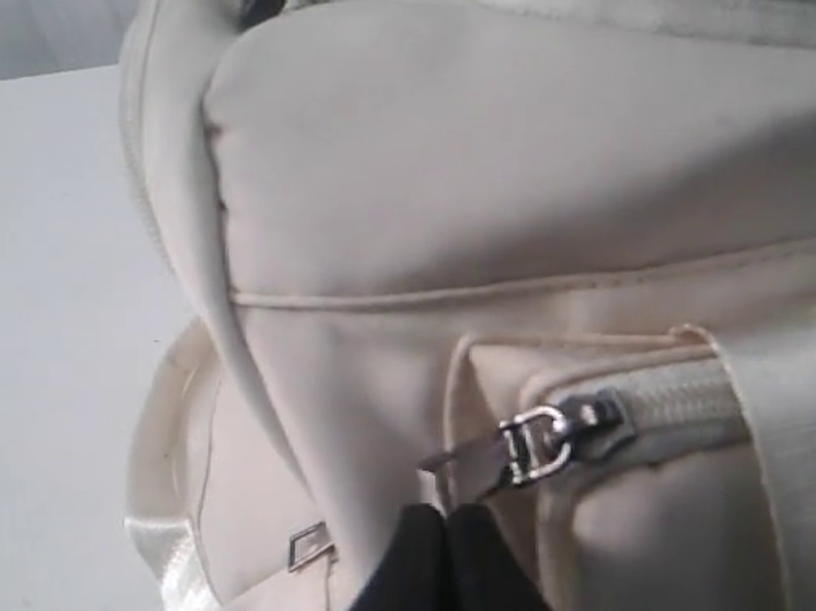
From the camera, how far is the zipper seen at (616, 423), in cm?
10.9
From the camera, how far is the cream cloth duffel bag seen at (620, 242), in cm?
12.2
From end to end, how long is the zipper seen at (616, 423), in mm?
50
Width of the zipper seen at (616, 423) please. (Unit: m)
0.012
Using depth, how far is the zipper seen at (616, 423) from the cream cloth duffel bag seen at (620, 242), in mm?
29
